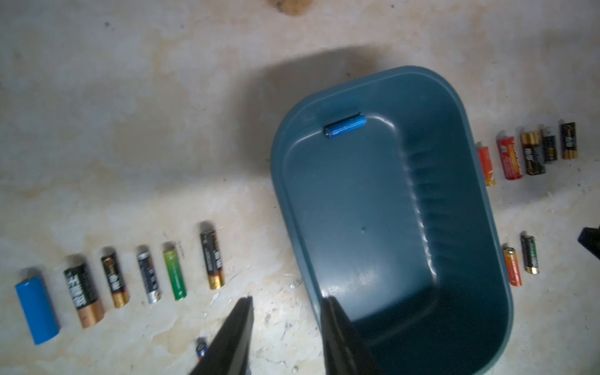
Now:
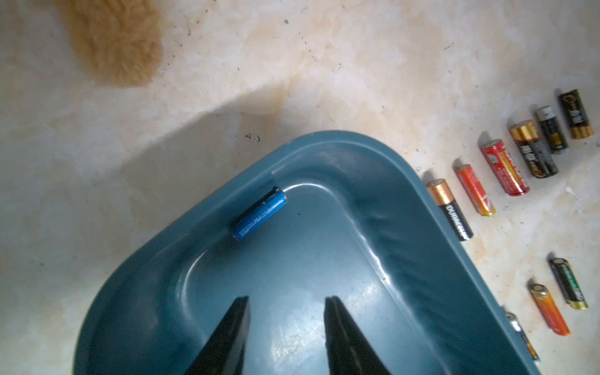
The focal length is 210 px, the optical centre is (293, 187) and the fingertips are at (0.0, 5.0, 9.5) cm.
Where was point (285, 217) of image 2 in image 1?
[359, 136]
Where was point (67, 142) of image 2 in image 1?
[237, 37]
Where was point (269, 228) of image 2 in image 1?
[347, 140]
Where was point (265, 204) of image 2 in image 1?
[352, 120]
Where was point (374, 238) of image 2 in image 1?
[413, 170]
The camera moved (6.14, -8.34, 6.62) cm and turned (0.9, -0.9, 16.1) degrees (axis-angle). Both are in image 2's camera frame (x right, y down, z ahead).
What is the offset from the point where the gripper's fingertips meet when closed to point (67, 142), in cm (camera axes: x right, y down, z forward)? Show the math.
In image 1: (237, 37)
Lens distortion: small
With the camera's turn undone = (237, 37) rotated by (-0.9, 0.9, -16.1) degrees = (203, 63)
Parallax in x = 203 - 67 = 136 px
Pixels from centre = 203 - 293 = -90 px
Depth = (focal length × move right - pixels from centre × move ahead) / parallax = (210 × 6.14 - (-90) × 6.62) / 136 = (1289.4 - (-595.8)) / 136 = 1885.2 / 136 = 13.9 cm
Right of the camera ≈ -15.0 cm
Down from the camera ≈ -2.8 cm
From the fingertips = (right, down, depth) - fingertips = (-15.0, -2.8, 13.9) - (0.0, 5.0, 9.5) = (-15.0, -7.8, 4.4) cm
Between the fingers? no
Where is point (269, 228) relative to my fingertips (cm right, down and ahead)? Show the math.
In image 1: (347, 140)
Lens distortion: small
With the camera's turn undone = (347, 140) rotated by (-0.9, 0.9, -16.1) degrees = (336, 130)
Parallax in y = 130 - 228 = -98 px
Pixels from centre = 130 - 187 = -57 px
Depth = (focal length × move down - pixels from centre × move ahead) / parallax = (210 × (-8.34) - (-57) × 6.62) / (-98) = (-1751.4 - (-377.34)) / (-98) = -1374.06 / (-98) = 14.0 cm
Right of the camera ≈ -1.6 cm
Down from the camera ≈ 2.5 cm
From the fingertips = (right, down, depth) - fingertips = (-1.6, 2.5, 14.0) - (0.0, 5.0, 9.5) = (-1.6, -2.5, 4.5) cm
Between the fingers? no
